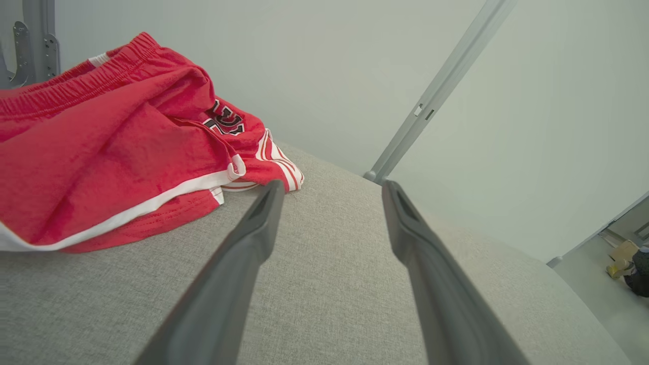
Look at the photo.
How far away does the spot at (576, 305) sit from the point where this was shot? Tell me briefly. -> 45.8 cm, roughly.
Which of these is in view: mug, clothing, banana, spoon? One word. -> Clothing
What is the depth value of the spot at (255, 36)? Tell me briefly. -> Roughly 57.0 cm.
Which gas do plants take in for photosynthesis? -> Carbon dioxide
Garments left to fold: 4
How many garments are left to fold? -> There are 4 garments left to fold.
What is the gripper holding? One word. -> Nothing
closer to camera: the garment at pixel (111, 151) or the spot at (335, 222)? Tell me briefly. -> Closer: the garment at pixel (111, 151)
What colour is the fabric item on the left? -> Red with white trim
